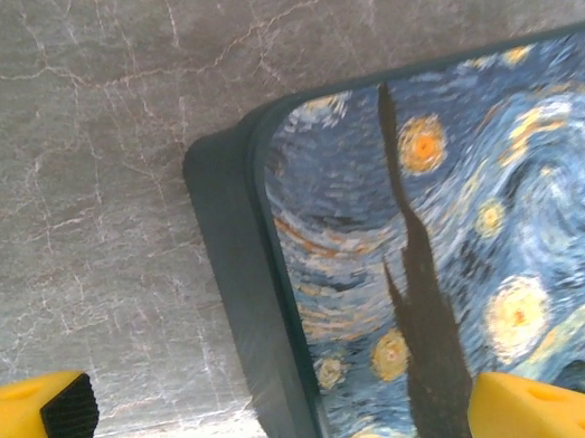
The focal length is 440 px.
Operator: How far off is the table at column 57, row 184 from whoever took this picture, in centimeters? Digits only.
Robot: 13.3
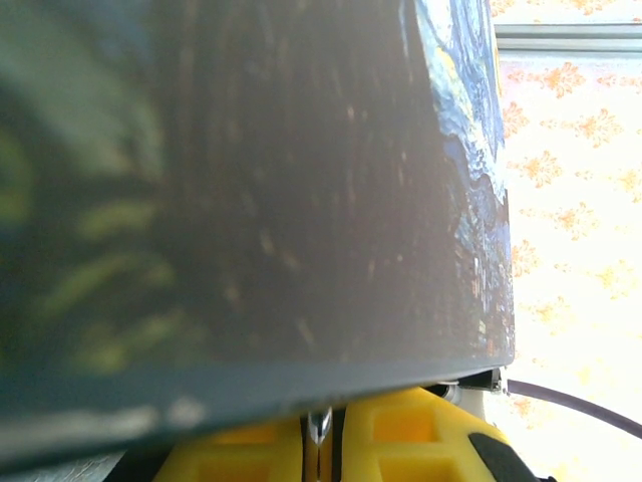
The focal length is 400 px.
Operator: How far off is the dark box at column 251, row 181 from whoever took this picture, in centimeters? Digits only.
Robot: 4.2
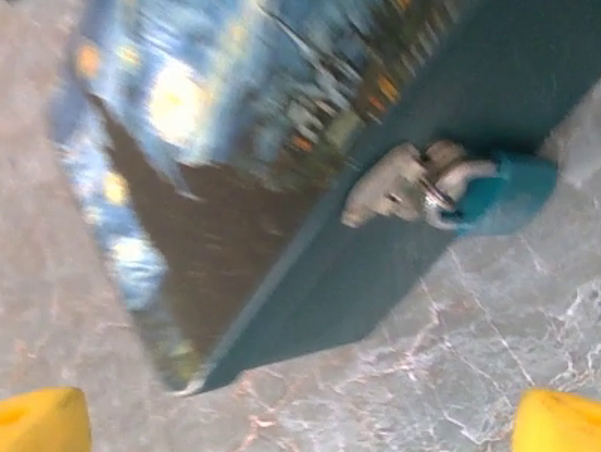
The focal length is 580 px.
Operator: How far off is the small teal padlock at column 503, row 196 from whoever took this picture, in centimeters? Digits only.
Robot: 14.4
